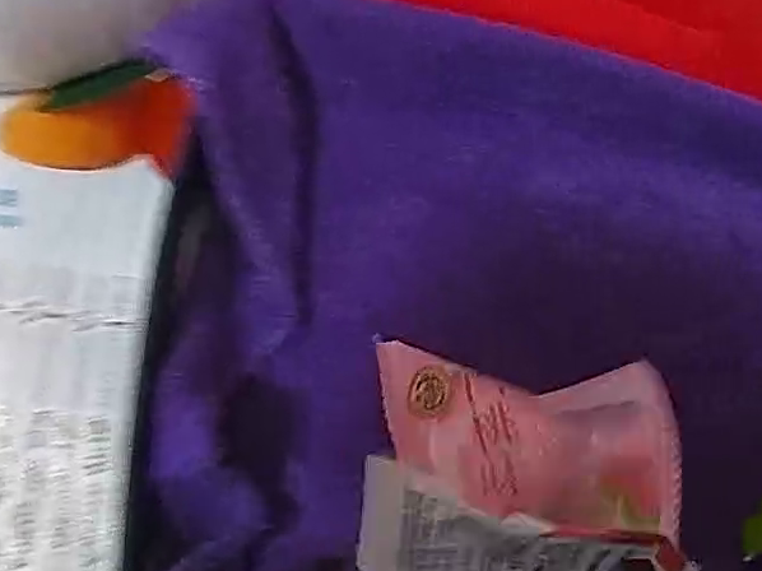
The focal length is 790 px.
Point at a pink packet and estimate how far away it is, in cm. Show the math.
Pixel: (537, 427)
Opposite edges: (392, 443), (681, 467)
Size in the image = sqrt((681 - 392)^2 + (467 - 443)^2) = 290 px
Actual size ≈ 6.1 cm
Distance = focal length * actual size / size in the image = 790 * 6.1 / 290 = 16.6 cm
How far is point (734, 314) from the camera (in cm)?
22.9
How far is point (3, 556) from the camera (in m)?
0.14
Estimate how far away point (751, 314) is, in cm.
23.2
